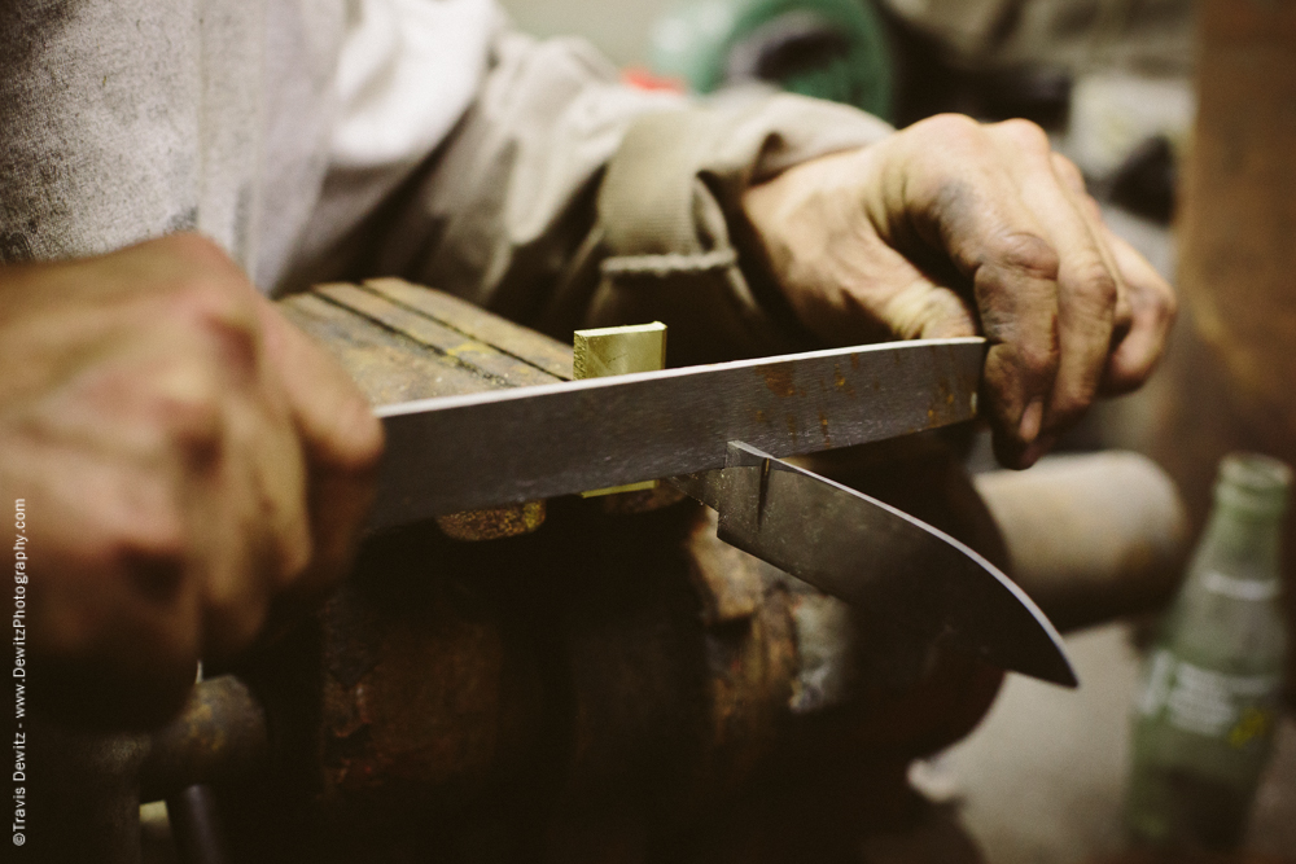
How far is the green glass bottle from where the picture was taken? In centimeters, please. Number only.
=> 55.5
please estimate depth for the spot at 335,205
In centimeters, please. Number only.
=> 37.7
Depth of the spot at 823,270 from the viewer? In centimeters, please. Number only.
=> 32.6
At what distance from the camera does the spot at 563,569 appear? In centimeters, please. Number only.
=> 28.9
Measure how far the spot at 1288,435 and the green glass bottle at 1216,671 are from each other. In centimeters, please. Number only.
=> 15.6
